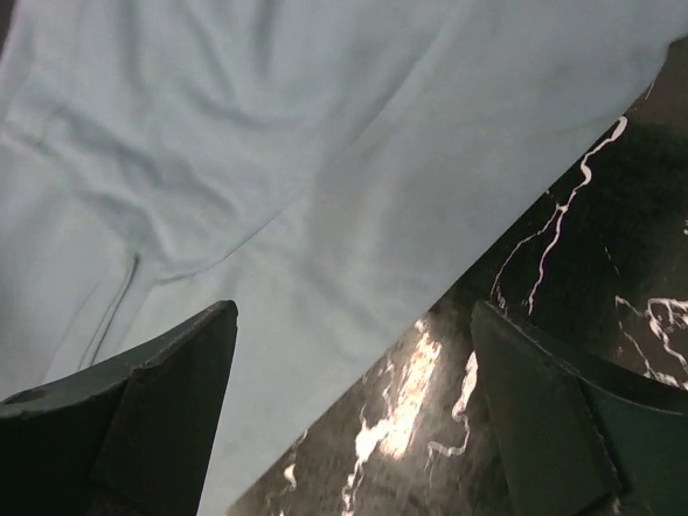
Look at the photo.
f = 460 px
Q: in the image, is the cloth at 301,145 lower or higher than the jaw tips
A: The cloth at 301,145 is higher in the image.
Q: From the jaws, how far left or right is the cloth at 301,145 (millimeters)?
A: For the fingers to line up with the cloth at 301,145, the hand should shift 24 millimeters left.
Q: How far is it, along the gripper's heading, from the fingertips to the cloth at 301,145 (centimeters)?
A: Along the gripper's pointing direction, the cloth at 301,145 lies ahead of the fingertips by 9.8 centimeters.
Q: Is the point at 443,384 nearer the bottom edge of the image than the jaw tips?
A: Yes.
